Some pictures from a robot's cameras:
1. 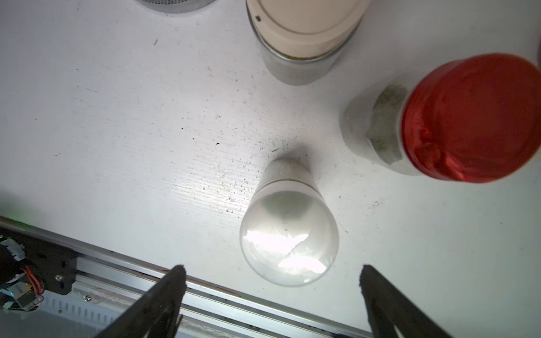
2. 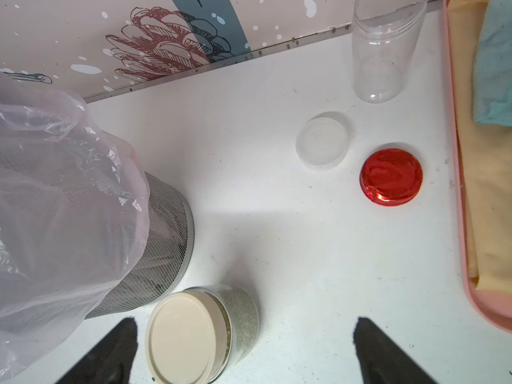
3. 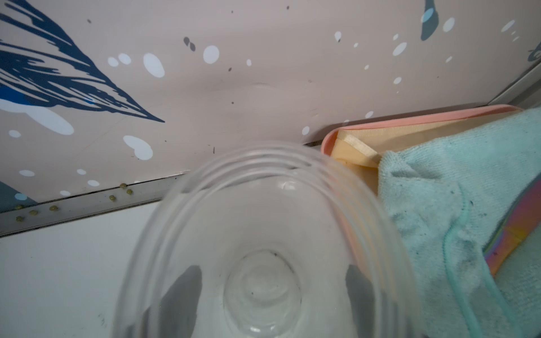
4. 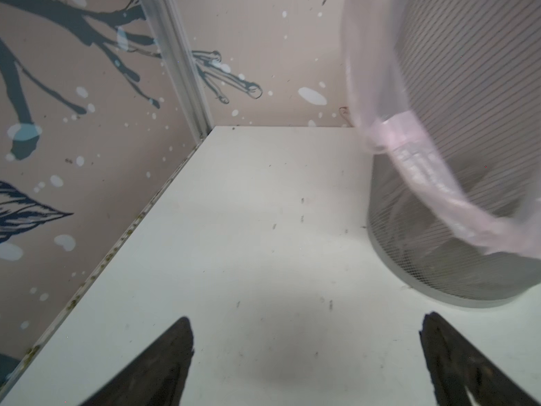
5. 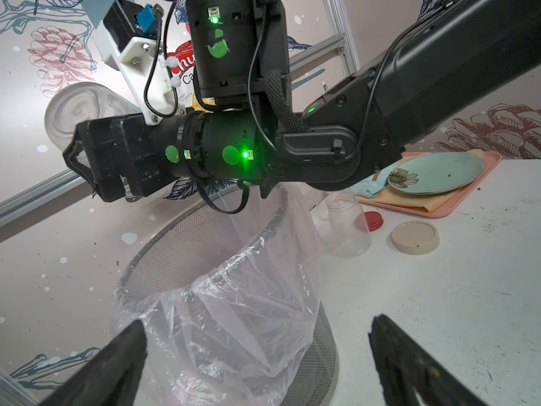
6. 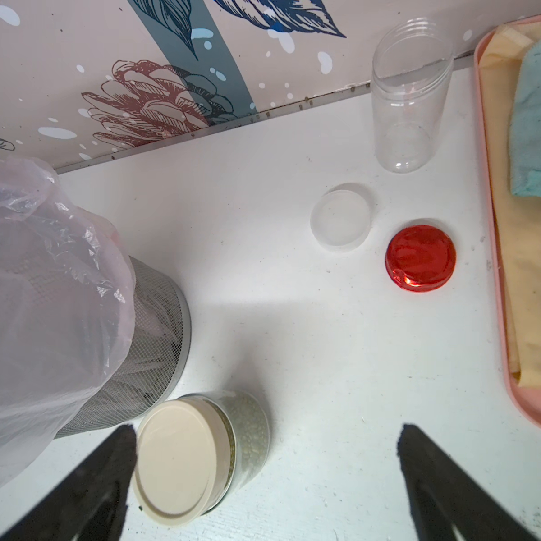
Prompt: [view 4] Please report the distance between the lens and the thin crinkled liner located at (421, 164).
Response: ~5.3 inches

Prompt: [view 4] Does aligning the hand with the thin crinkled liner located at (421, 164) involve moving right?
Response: Yes

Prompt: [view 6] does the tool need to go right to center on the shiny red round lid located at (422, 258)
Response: Yes

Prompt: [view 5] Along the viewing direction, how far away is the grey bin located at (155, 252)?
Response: ~13.8 inches

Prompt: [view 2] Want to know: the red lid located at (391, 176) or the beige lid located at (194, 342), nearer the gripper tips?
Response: The beige lid

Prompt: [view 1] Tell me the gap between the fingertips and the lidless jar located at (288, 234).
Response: ~1.0 inches

